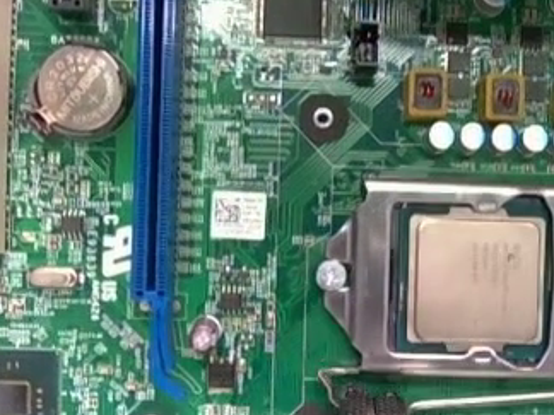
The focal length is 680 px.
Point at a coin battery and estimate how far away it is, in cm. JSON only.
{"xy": [79, 89], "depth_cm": 15.6}
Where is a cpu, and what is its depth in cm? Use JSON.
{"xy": [477, 282], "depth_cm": 16.0}
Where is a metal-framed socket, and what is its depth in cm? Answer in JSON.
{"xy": [363, 282], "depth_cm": 16.1}
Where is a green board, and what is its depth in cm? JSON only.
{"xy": [241, 296], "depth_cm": 16.3}
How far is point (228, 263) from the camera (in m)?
0.16
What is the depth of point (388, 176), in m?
0.16
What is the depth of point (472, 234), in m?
0.16
